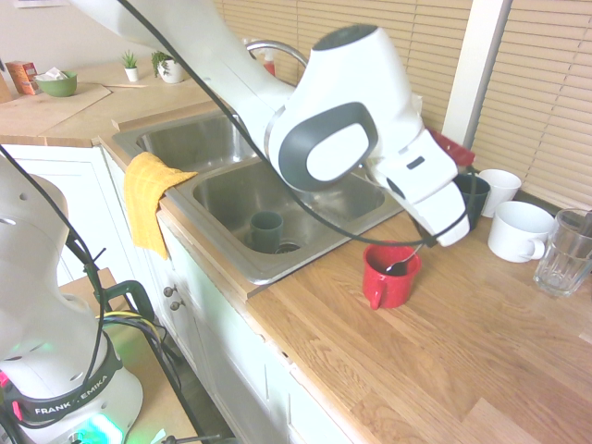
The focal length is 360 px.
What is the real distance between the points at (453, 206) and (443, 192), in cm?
2.0
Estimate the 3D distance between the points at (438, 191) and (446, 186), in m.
0.010
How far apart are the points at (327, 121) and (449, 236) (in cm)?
19.8
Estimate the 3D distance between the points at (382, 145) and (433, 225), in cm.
10.6
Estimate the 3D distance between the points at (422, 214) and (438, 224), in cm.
2.4
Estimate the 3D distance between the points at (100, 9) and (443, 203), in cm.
36.0
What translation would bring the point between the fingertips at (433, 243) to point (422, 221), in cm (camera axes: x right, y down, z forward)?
-5.8, -3.5, -11.6
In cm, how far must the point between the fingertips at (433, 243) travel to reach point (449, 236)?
15.4
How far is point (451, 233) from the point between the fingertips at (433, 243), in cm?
15.5
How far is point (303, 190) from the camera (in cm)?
39.0
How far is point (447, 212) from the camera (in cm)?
40.5
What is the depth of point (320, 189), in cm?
38.8
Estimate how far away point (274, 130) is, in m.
0.380
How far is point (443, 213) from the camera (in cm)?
40.5
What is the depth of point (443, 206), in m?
0.402
